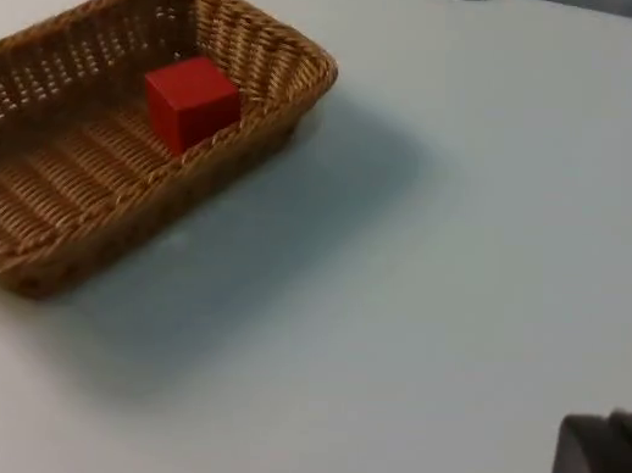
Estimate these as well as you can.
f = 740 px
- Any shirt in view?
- No
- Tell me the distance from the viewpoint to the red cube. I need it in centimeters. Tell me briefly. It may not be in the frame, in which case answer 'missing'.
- Roughly 51.4 centimetres.
